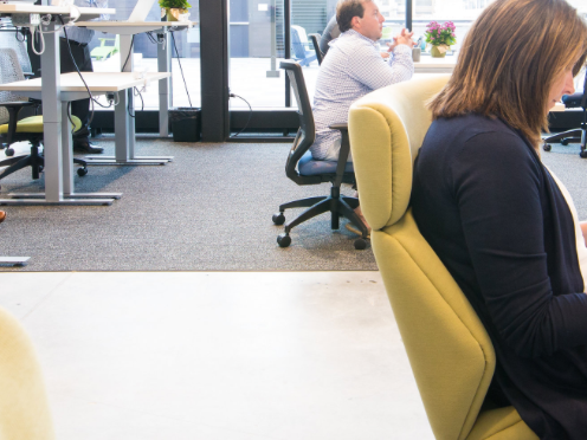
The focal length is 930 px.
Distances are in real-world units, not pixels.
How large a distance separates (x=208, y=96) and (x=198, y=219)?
3334 millimetres

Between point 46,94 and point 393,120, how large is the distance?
12.4 feet

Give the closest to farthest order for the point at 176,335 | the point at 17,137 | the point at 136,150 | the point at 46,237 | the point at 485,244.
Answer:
the point at 485,244, the point at 176,335, the point at 46,237, the point at 17,137, the point at 136,150

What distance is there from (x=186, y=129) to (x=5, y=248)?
3.91 metres

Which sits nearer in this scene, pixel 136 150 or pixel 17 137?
pixel 17 137

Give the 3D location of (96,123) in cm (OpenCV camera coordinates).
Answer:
(-177, -88, 849)

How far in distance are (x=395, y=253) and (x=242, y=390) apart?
4.32 feet

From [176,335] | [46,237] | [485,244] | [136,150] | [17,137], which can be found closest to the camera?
[485,244]

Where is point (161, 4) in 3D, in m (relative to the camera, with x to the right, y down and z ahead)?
(-1.02, -1.69, 7.23)

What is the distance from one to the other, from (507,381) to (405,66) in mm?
3316

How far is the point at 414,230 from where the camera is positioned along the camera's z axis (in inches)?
59.3

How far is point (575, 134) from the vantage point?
742 cm

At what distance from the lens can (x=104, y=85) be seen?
5.16 meters

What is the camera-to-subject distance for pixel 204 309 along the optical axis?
342cm

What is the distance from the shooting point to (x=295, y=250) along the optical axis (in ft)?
14.1

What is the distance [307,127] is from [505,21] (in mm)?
2657

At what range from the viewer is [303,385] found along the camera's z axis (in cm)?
271

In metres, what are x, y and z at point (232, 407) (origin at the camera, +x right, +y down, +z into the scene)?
(-0.16, 0.51, 2.57)

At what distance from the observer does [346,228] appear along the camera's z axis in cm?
476

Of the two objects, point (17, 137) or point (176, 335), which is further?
point (17, 137)

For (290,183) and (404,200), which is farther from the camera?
(290,183)

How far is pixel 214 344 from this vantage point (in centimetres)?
305

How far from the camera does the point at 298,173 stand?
4295 mm
